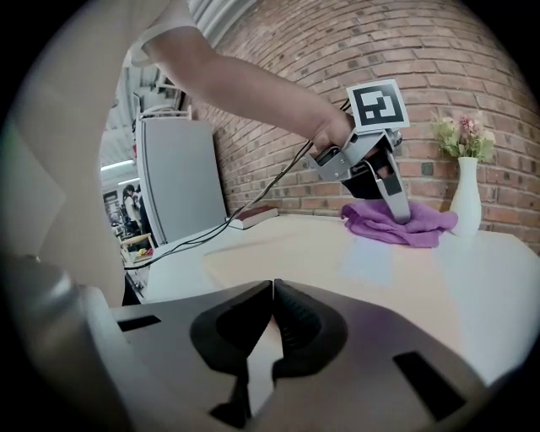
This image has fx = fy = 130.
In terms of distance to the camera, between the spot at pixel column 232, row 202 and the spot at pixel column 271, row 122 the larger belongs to the spot at pixel column 232, row 202.
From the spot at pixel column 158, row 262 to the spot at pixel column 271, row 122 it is 0.507m.
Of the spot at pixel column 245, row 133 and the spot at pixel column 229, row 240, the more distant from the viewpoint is the spot at pixel column 245, row 133.
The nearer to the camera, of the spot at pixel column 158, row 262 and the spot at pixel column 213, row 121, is the spot at pixel column 158, row 262.
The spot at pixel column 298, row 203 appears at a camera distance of 0.619m.
